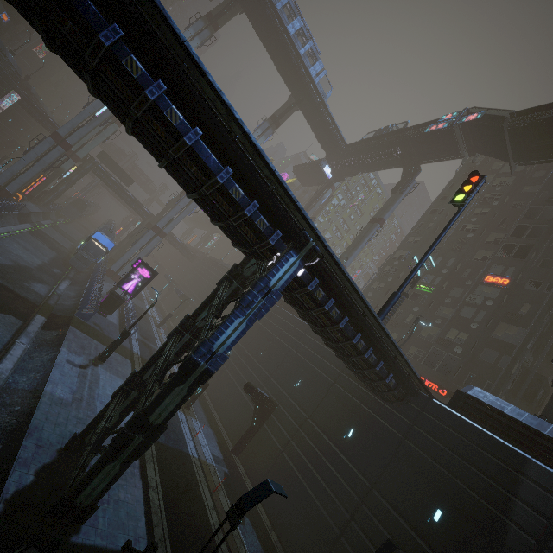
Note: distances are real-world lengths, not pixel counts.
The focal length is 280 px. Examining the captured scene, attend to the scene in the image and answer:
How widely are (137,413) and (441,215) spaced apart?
144 feet

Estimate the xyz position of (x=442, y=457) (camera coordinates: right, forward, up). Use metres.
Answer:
(8.50, 14.13, -9.25)

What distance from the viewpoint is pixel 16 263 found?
24047mm

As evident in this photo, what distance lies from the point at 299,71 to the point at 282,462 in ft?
162

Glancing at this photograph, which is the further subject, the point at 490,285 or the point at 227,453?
the point at 490,285

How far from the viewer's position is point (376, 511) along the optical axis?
1427cm

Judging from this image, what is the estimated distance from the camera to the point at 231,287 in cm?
1255

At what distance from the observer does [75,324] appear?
19.9m

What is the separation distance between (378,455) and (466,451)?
4.52m

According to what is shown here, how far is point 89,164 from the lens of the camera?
52625mm

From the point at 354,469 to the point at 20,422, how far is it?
1643 centimetres

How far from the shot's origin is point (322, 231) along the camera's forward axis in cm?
7125

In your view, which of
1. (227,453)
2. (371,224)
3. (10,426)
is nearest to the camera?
(10,426)

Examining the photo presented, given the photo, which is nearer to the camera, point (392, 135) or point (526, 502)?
point (526, 502)

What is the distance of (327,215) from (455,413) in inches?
2287

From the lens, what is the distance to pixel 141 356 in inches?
948

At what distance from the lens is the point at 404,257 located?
1537 inches

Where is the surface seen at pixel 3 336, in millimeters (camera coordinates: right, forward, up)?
(-14851, 15016, -3261)

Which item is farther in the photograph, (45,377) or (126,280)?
(126,280)

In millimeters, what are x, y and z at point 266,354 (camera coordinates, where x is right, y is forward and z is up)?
(-995, 27688, -7830)

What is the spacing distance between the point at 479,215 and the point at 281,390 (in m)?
33.7

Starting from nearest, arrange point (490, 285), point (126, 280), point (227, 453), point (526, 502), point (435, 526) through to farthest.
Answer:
point (526, 502), point (435, 526), point (227, 453), point (126, 280), point (490, 285)

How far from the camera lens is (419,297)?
108 ft
